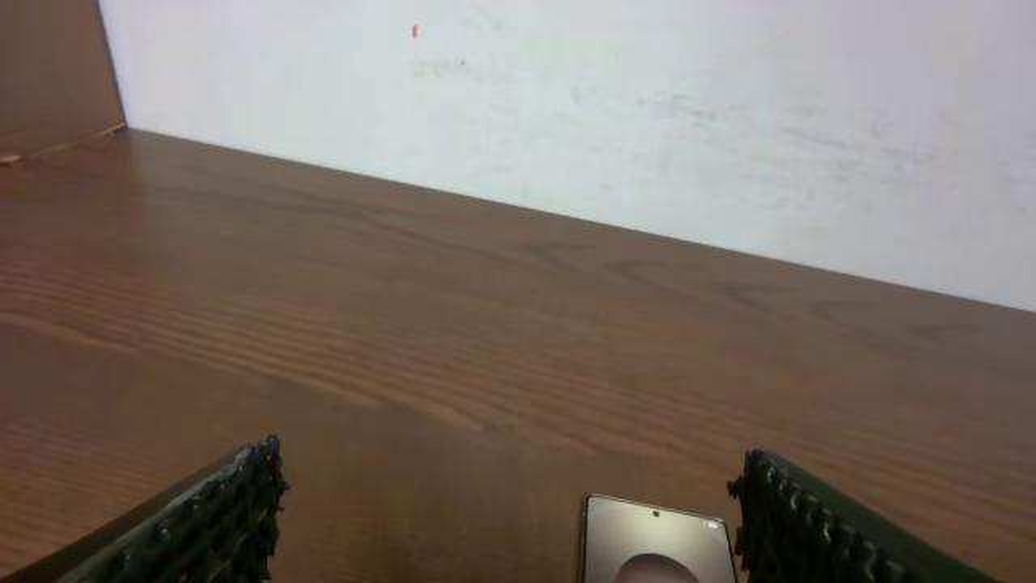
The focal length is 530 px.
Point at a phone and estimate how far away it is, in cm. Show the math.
Location: (649, 543)
Edges: (583, 539), (727, 539)
Apparent size = 727 - 583 = 144 px
Physical size ≈ 7.7 cm
Distance = focal length * physical size / apparent size = 530 * 7.7 / 144 = 28.3 cm
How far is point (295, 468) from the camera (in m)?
0.28
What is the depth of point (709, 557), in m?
0.26
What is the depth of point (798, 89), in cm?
52.6
